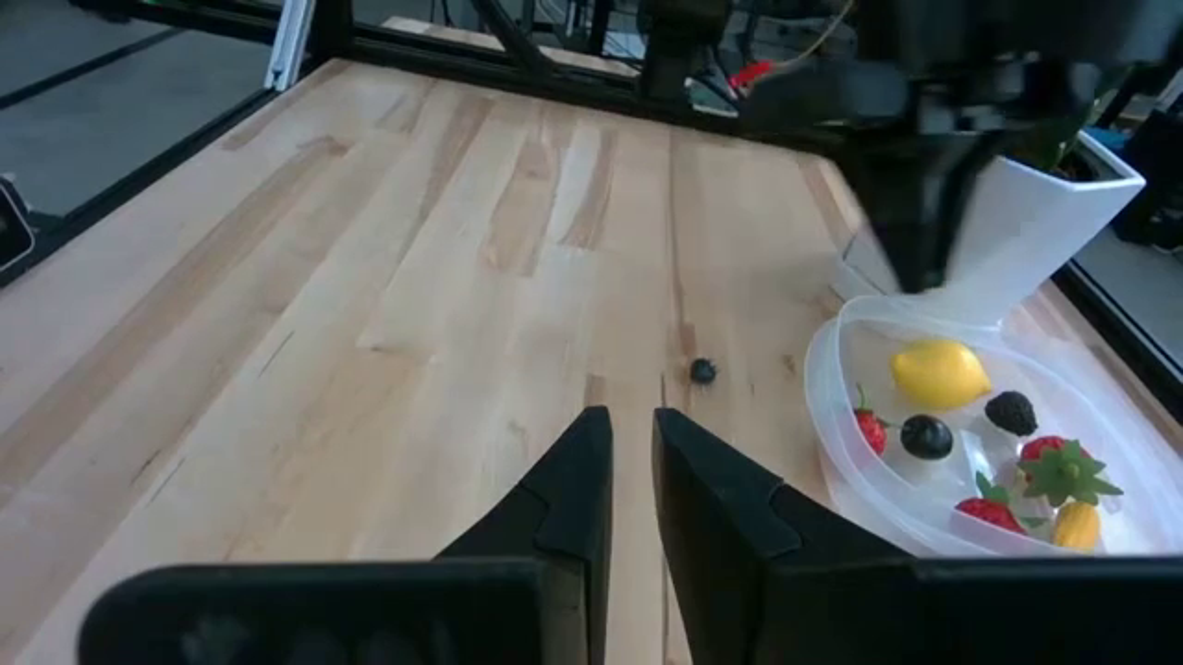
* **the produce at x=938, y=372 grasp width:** 2 in
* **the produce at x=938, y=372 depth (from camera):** 14 in
